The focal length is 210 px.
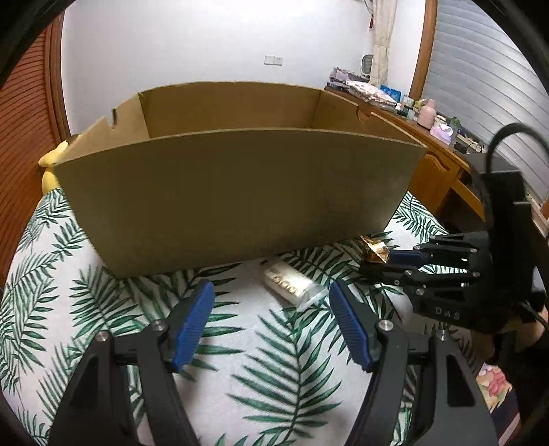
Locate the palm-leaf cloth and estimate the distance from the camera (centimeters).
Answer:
(275, 377), 12.2 centimeters

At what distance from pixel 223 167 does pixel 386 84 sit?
7.154 ft

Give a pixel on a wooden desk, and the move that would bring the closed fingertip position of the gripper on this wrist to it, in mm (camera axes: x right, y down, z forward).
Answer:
(432, 151), offset (990, -507, 834)

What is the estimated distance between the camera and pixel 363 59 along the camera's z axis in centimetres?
157.3

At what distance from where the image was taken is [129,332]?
4.87 inches

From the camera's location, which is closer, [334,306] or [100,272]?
[334,306]

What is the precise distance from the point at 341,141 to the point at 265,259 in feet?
0.400

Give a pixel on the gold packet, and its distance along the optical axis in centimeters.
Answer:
[376, 250], 16.9 centimeters

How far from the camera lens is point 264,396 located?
0.111m

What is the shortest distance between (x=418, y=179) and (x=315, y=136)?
139.7 cm

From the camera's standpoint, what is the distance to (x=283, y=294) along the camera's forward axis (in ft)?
0.532

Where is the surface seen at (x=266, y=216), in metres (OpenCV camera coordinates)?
(-0.005, -0.008, 0.155)

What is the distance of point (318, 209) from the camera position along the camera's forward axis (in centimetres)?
16.8

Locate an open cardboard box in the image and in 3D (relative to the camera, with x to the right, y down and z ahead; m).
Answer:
[237,196], at (-0.023, -0.020, 0.131)

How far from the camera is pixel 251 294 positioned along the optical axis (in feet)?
0.552

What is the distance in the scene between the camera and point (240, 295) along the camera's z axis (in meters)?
0.166

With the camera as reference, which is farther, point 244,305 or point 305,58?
point 305,58

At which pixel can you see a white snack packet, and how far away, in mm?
[287, 283], 160 mm

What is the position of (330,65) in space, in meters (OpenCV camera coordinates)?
(0.583, -1.644, 1.611)

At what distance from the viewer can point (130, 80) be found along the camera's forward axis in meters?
1.115

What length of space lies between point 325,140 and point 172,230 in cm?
11.7

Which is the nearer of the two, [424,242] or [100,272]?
[100,272]
